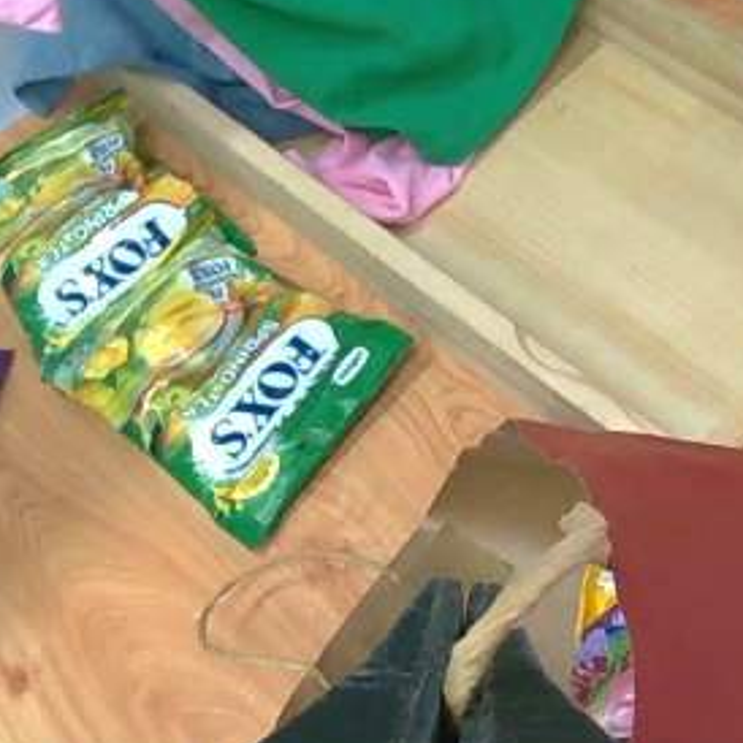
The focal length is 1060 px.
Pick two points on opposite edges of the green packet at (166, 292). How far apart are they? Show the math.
True size: about 13.5 cm
Opposite edges: (79, 397), (227, 219)
Apparent size = sqrt((227 - 79)^2 + (397 - 219)^2) = 231 px
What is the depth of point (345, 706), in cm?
9.7
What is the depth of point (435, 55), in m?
0.607
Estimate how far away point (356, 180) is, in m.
0.614
